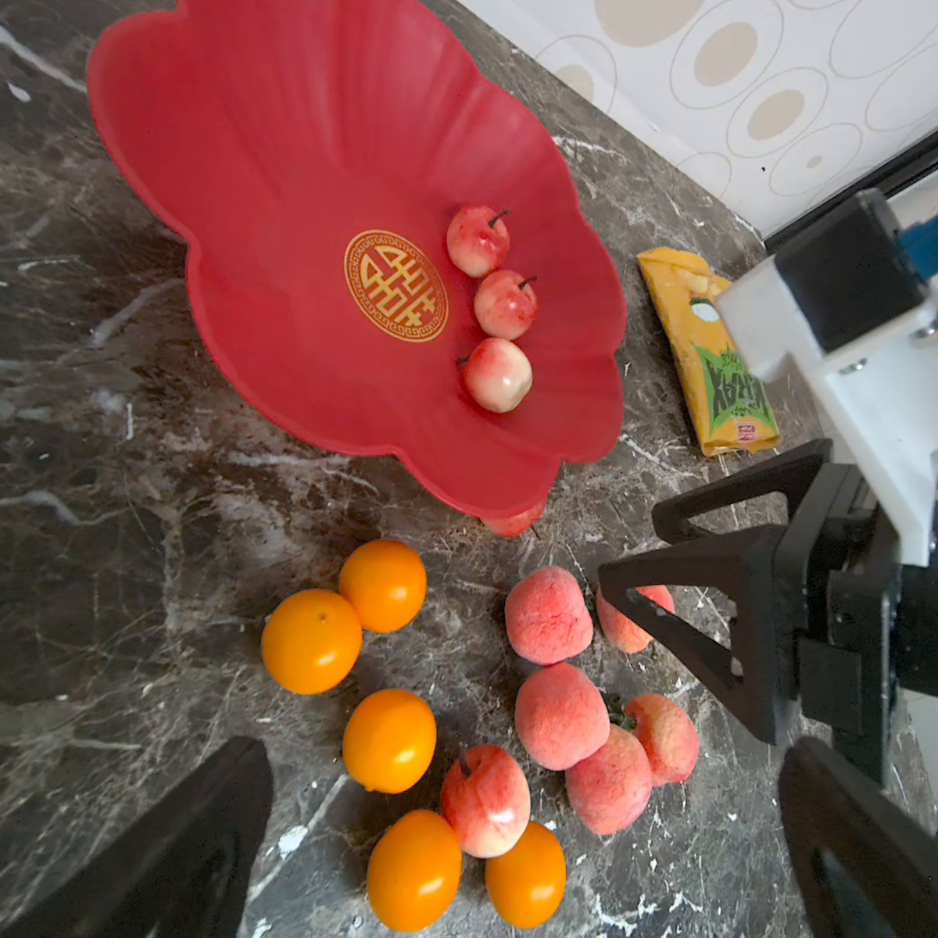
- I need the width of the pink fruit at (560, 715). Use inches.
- 1.5 inches.
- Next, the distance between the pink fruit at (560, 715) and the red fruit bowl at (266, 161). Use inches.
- 10.5 inches.
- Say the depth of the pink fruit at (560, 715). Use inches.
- 8.9 inches.
